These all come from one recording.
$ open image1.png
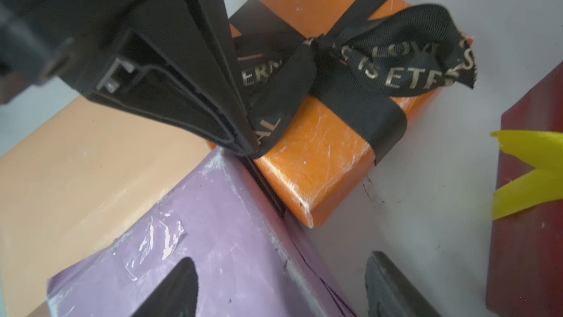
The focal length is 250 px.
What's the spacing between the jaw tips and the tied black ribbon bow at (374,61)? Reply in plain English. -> The tied black ribbon bow at (374,61) is 11.7 centimeters away.
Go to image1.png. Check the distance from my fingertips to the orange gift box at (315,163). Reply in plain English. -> About 6.4 centimeters straight-line.
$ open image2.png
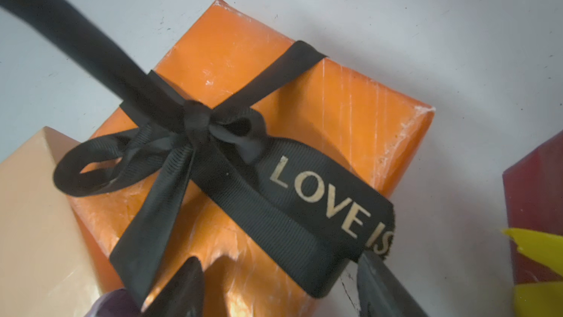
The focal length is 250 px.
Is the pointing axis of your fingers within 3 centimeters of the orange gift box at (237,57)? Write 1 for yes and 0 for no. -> 0
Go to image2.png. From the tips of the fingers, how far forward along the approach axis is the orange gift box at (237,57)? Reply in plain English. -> That'd be 7.9 centimeters.
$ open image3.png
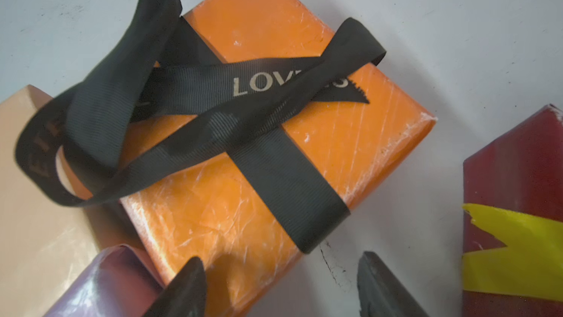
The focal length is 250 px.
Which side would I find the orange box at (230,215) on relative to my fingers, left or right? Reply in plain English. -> The orange box at (230,215)? left.
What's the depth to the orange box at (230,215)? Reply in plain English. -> About 10.7 centimeters from the camera.
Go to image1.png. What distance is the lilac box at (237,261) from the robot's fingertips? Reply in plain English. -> About 4.6 centimeters straight-line.
